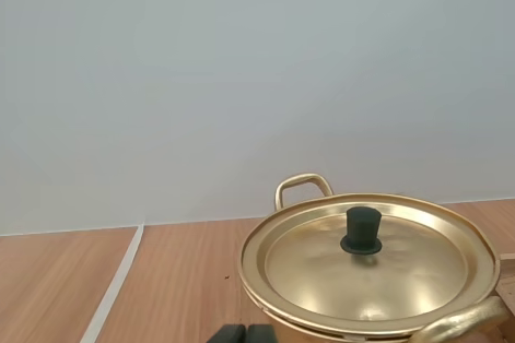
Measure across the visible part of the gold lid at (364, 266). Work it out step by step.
Real size ≈ 16.5 cm
Edge pixels: (240, 266), (499, 266)
Size in pixels = 499 − 240 = 259 px
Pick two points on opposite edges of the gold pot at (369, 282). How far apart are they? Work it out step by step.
Real size ≈ 15.9 cm
Edge pixels: (240, 262), (494, 325)
Size in pixels = √((494 − 240)² + (325 − 262)²) = 262 px
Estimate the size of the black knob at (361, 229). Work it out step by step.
Real size ≈ 3.1 cm
Edge pixels: (361, 207), (361, 253)
Size in pixels = 253 − 207 = 46 px
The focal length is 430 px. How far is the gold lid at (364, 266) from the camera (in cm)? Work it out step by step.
Distance from the camera = focal length × real size ÷ size in pixels = 430 × 16.5 ÷ 259 = 27.4 cm
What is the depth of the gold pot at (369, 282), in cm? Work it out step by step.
Distance from the camera = focal length × real size ÷ size in pixels = 430 × 15.9 ÷ 262 = 26.1 cm
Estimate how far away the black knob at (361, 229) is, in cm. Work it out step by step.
Distance from the camera = focal length × real size ÷ size in pixels = 430 × 3.1 ÷ 46 = 29.0 cm
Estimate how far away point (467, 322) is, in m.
0.197
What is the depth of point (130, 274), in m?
0.414
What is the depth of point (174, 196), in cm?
48.2
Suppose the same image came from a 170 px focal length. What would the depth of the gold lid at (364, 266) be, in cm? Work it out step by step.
Distance from the camera = focal length × real size ÷ size in pixels = 170 × 16.5 ÷ 259 = 10.8 cm
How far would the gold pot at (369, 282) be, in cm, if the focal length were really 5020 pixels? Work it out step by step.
Distance from the camera = focal length × real size ÷ size in pixels = 5020 × 15.9 ÷ 262 = 304.6 cm
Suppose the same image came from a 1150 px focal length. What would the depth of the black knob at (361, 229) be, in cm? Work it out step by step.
Distance from the camera = focal length × real size ÷ size in pixels = 1150 × 3.1 ÷ 46 = 77.5 cm
